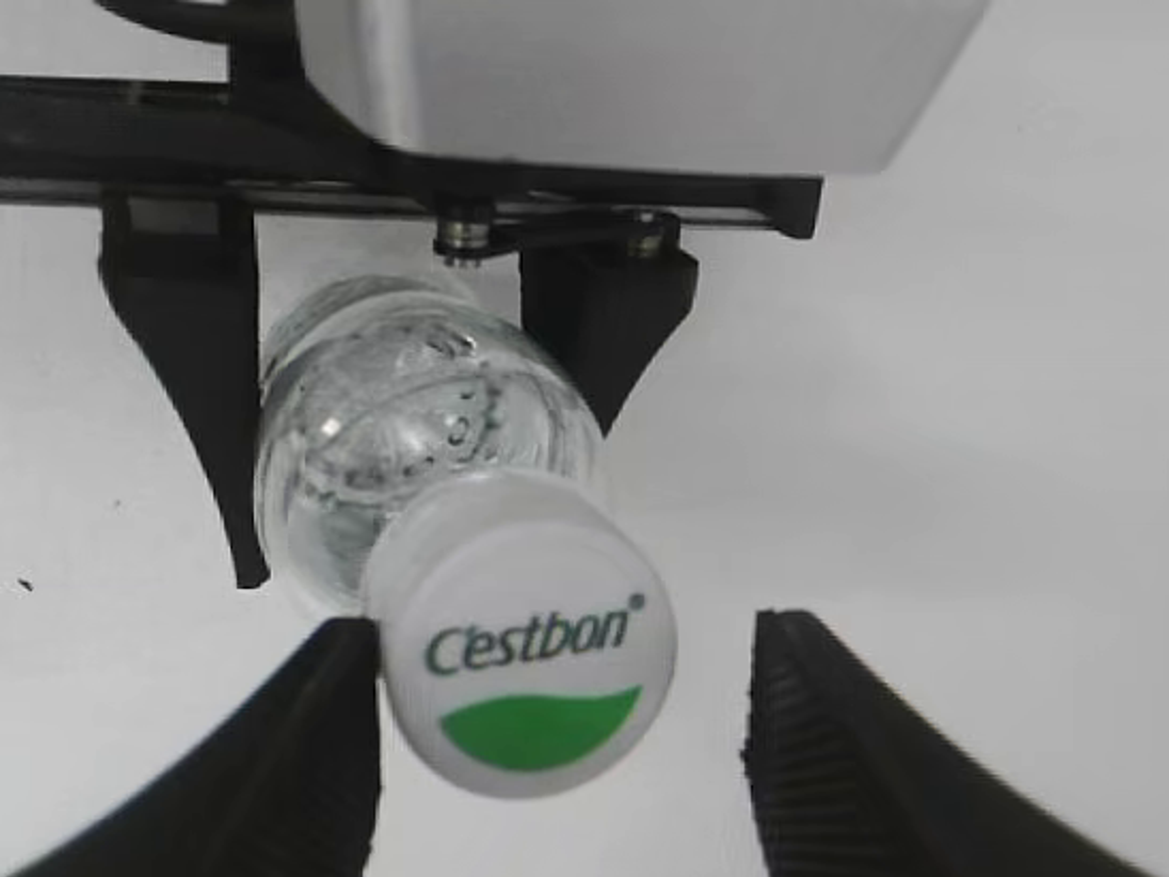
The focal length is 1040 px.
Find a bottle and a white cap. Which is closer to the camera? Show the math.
Bottle: at (410, 457), depth ≈ 15.0 cm
White cap: at (527, 634), depth ≈ 10.2 cm
Depths: 10.2 < 15.0
Closer to the camera: white cap
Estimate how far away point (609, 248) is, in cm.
18.5
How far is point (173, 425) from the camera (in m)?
0.27
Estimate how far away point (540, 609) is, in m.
0.10
